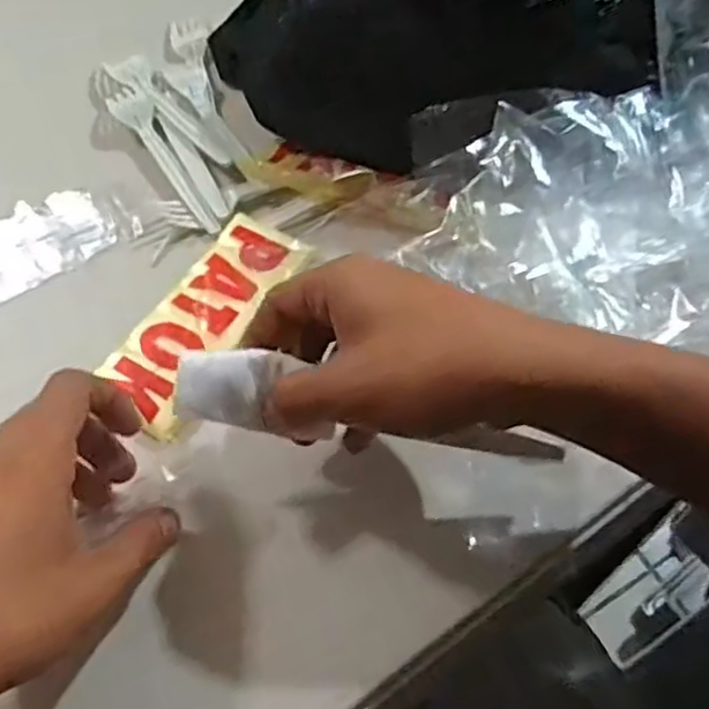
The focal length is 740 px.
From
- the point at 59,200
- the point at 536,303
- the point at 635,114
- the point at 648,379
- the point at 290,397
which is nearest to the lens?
the point at 648,379

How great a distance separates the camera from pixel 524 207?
1.190 ft

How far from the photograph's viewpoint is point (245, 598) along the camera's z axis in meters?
0.311

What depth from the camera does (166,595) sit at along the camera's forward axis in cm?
31.1

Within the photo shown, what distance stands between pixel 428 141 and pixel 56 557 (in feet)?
0.883

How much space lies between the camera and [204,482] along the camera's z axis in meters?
0.337

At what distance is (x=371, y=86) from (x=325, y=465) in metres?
0.210

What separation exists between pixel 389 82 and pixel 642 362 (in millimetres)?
232

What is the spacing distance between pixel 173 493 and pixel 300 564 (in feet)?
0.220

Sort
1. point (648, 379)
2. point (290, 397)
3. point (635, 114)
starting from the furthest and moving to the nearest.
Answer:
point (635, 114), point (290, 397), point (648, 379)

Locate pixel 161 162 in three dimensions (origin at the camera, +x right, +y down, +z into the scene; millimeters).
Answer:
(-118, -117, 448)

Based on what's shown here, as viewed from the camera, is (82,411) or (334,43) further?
(334,43)

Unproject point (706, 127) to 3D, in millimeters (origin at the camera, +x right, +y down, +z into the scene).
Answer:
(174, -112, 364)

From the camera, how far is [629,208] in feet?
1.198

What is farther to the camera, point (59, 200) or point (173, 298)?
point (59, 200)

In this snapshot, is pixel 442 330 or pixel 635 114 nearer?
pixel 442 330

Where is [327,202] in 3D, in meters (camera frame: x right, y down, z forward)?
(-0.015, -0.085, 0.411)

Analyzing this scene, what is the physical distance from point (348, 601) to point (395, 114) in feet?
0.821

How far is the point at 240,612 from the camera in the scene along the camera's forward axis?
0.308m

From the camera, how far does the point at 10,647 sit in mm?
240

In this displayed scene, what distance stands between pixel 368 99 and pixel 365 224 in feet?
0.234

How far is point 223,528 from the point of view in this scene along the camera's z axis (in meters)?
0.326

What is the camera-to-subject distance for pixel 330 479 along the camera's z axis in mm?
333
